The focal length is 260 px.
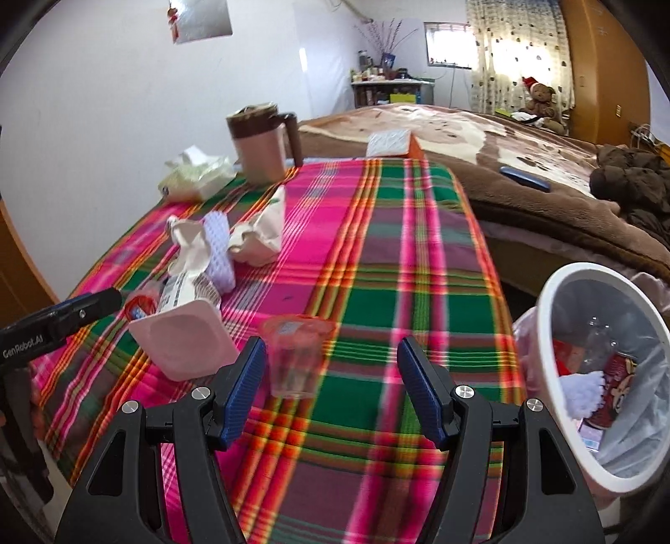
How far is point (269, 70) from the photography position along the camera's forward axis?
50.36 inches

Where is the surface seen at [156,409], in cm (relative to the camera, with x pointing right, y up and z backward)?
(-5.8, -4.4, -6.4)

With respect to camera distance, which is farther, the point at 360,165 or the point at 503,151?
the point at 503,151

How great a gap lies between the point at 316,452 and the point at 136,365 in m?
0.167

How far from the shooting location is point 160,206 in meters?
0.441

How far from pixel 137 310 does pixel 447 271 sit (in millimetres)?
268

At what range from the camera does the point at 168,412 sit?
2.56 inches

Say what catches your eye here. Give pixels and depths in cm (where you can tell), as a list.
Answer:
- white bin (545, 334): 13.5 cm
- pink yogurt tub (184, 342): 14.2 cm
- clear plastic cup (294, 359)
- foam net sleeve (220, 251)
- tabletop (377, 251): 23.1 cm

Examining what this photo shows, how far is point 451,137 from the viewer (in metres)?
0.752

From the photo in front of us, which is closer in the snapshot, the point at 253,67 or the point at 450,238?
the point at 450,238

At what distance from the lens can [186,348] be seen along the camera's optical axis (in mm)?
145

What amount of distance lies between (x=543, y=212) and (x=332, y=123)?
823 mm

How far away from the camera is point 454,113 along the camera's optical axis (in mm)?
1176

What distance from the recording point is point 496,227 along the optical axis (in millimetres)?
449

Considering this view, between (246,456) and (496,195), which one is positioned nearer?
(246,456)

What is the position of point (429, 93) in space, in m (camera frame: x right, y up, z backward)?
(0.975, 1.777, -1.874)

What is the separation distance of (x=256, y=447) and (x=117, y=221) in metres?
1.330

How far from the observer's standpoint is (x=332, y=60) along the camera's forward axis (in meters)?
1.653
